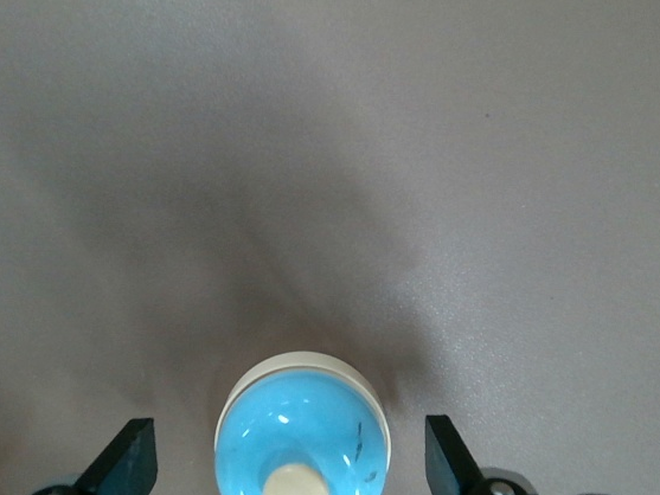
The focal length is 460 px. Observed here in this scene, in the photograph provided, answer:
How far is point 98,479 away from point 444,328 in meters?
0.122

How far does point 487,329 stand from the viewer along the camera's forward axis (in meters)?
0.173

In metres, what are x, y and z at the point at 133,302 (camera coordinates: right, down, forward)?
(-0.075, 0.021, 0.172)

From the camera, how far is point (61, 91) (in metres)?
0.169

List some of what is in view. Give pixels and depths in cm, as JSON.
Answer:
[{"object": "bell", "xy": [302, 449], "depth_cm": 13.8}]

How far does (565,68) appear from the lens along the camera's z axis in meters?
0.170

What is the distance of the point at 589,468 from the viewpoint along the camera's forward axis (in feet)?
0.574

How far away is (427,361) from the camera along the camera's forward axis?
17.3cm

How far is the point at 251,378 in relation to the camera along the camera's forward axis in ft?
0.537

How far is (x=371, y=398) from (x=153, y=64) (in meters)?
0.146

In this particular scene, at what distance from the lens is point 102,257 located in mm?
171

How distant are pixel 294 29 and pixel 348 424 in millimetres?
140

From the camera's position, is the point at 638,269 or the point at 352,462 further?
the point at 638,269

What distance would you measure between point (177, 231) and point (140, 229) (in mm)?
14

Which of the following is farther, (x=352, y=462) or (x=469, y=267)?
(x=469, y=267)

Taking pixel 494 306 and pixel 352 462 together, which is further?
pixel 494 306

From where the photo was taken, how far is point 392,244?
0.564 feet

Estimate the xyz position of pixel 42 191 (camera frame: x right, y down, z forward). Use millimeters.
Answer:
(-109, -21, 170)
